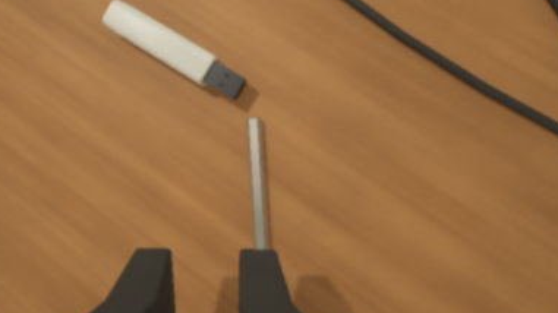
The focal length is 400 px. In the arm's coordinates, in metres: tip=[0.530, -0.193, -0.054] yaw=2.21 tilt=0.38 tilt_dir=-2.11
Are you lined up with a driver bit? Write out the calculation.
Driver bit: at (257, 183)
Going straight down, the gripper lands at: (228, 252)
Gap right in the picture ≈ 0.011 m
Gap up in the picture ≈ 0.024 m
Picture right, in the arm's axes = (cos(yaw), sin(yaw)) = (cos(2.21), sin(2.21)) = (-0.597, 0.803)
Picture up, in the arm's axes = (-sin(yaw), cos(yaw)) = (-0.803, -0.597)
Move = gap right × picture right + gap up × picture up = 0.011 × (-0.597, 0.803) + 0.024 × (-0.803, -0.597) = (-0.026, -0.005) m
New position = tip + move = (0.530, -0.193) + (-0.026, -0.005) = (0.504, -0.198) m
Length of the move = √((-0.026)² + (-0.005)²) = 0.026 m
Lined up (within 0.02 m)? 0.026 ≥ 0.02, so no
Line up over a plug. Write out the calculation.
Plug: at (173, 48)
Going straight down, the gripper lands at: (228, 252)
Gap right in the picture ≈ -0.016 m
Gap up in the picture ≈ 0.068 m
Picture right, in the arm's axes = (cos(yaw), sin(yaw)) = (cos(2.21), sin(2.21)) = (-0.597, 0.803)
Picture up, in the arm's axes = (-sin(yaw), cos(yaw)) = (-0.803, -0.597)
Move = gap right × picture right + gap up × picture up = -0.016 × (-0.597, 0.803) + 0.068 × (-0.803, -0.597) = (-0.045, -0.053) m
New position = tip + move = (0.530, -0.193) + (-0.045, -0.053) = (0.485, -0.246) m
Length of the move = √((-0.045)² + (-0.053)²) = 0.070 m
Lined up to begin with (within 0.02 m)? 0.070 ≥ 0.02, so no
